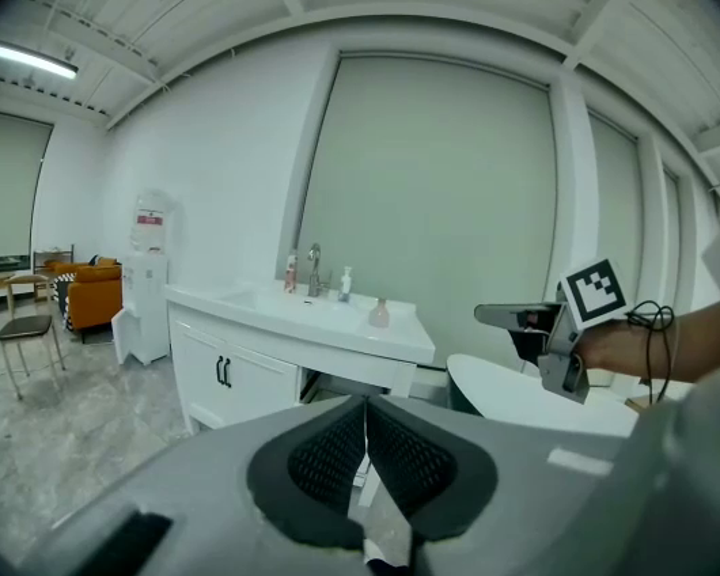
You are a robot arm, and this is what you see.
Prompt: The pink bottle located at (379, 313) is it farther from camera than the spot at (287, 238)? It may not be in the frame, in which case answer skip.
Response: No.

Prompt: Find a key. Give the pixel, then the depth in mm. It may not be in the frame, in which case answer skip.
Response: skip

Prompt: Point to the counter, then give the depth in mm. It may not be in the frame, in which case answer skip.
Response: (337, 337), 552 millimetres

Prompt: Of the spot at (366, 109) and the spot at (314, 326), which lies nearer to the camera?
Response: The spot at (314, 326).

